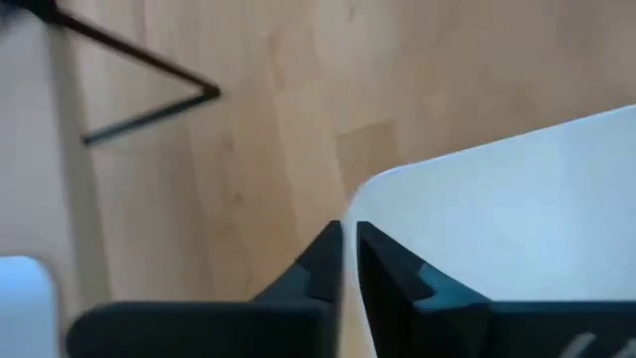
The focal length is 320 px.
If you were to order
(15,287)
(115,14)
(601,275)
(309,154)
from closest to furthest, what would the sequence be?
1. (15,287)
2. (601,275)
3. (309,154)
4. (115,14)

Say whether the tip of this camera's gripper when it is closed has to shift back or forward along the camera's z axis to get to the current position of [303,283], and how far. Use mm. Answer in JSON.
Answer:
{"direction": "back", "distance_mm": 45}

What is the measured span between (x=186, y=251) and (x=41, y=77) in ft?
0.618

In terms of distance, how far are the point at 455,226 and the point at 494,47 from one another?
0.421ft

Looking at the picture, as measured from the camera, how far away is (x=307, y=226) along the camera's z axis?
26.8cm

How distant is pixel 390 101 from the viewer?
247 mm

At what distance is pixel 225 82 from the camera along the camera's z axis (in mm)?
297

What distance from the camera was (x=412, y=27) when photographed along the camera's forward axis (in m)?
0.243

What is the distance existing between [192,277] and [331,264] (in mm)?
272

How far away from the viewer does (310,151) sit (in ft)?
0.879

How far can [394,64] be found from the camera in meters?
0.247

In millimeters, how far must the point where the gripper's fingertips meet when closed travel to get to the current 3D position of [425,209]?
137

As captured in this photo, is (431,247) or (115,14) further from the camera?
(115,14)

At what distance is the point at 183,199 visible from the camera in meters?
0.310

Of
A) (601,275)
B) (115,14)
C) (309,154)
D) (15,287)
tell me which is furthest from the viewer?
(115,14)

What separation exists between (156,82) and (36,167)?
189 mm

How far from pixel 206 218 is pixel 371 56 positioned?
0.204m

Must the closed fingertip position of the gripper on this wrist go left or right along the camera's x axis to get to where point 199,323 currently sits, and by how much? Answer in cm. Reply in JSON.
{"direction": "left", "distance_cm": 2.3}

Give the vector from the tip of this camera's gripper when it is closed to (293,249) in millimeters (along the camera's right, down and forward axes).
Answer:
(-33, 37, 162)

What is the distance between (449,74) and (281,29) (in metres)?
0.146

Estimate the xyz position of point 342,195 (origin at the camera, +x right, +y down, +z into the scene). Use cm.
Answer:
(1.7, 1.1, 25.8)

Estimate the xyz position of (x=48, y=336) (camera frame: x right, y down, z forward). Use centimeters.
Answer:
(-12.3, 7.0, 14.4)

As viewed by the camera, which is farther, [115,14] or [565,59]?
[115,14]

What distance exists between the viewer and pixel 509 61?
220mm

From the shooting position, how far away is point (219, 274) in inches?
11.62

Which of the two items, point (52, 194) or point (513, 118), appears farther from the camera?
point (513, 118)

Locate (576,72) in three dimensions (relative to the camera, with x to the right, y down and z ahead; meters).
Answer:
(0.167, -0.072, 0.207)
